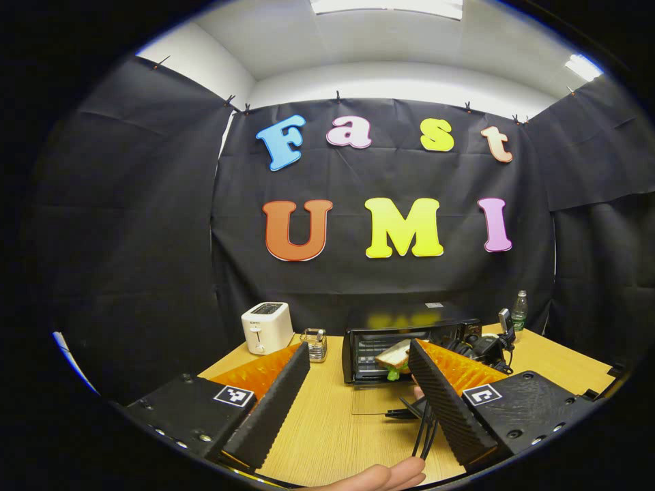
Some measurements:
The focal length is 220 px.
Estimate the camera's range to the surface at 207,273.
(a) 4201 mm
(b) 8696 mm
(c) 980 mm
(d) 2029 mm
(c) 980 mm
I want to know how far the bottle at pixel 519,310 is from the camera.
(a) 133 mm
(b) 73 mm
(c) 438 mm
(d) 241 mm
(c) 438 mm
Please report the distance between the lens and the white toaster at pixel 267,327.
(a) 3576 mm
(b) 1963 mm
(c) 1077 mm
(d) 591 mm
(d) 591 mm
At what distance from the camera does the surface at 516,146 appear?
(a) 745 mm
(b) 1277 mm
(a) 745 mm
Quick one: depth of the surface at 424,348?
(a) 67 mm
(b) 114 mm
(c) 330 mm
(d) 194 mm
(b) 114 mm
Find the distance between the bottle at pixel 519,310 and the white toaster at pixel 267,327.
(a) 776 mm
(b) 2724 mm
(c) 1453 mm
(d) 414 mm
(a) 776 mm
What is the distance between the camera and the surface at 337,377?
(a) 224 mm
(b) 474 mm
(b) 474 mm
